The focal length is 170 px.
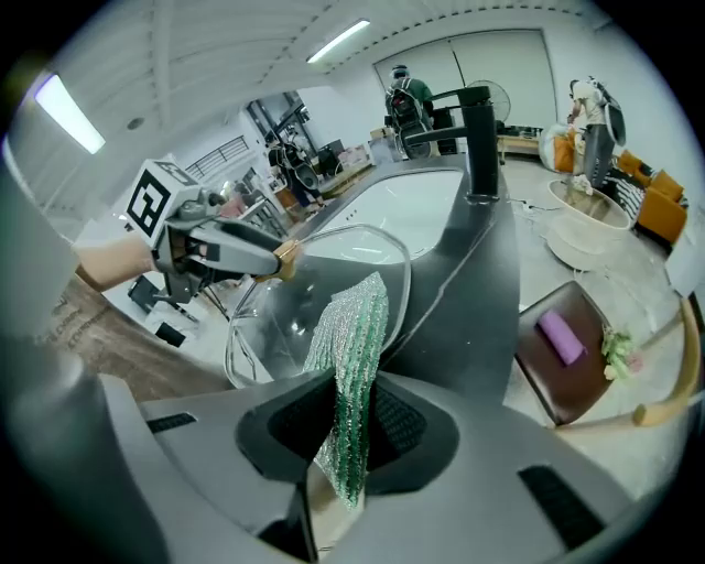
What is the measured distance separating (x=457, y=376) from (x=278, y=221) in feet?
10.900

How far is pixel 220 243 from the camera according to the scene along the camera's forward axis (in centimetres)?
13.2

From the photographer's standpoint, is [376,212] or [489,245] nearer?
[489,245]

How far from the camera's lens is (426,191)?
0.425 meters

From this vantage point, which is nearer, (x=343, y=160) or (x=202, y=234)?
(x=202, y=234)

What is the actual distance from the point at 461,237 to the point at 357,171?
4.238 metres

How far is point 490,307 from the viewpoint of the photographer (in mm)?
123

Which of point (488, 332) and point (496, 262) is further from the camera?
point (496, 262)

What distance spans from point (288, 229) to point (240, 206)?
1.016 meters

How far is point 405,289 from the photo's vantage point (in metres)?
0.167

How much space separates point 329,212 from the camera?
0.467m

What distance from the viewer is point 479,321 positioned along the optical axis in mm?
121

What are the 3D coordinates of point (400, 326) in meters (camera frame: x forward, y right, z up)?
(0.147, 0.043, -0.035)

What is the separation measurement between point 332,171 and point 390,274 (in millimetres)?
4741

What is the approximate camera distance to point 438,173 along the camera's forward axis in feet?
1.351

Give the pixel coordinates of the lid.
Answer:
(289, 296)

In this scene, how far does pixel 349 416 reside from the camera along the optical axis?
3.08 inches

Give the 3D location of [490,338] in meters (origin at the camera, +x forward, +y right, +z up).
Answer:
(0.108, 0.110, -0.041)
